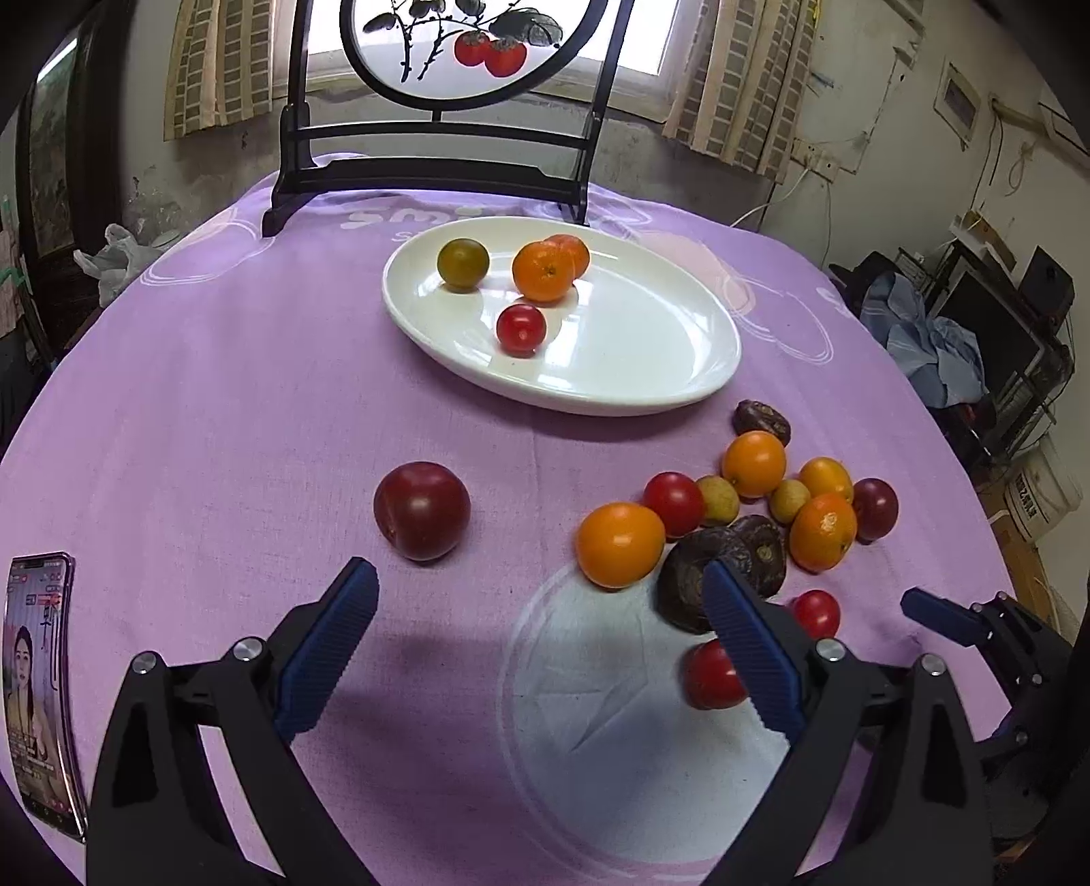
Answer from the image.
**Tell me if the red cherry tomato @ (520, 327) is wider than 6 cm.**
No.

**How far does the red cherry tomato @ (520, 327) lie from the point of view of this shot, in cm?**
Roughly 23.8 cm.

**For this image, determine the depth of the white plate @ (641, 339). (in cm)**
Roughly 29.5 cm.

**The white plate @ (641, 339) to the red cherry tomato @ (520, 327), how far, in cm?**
Roughly 10.4 cm.

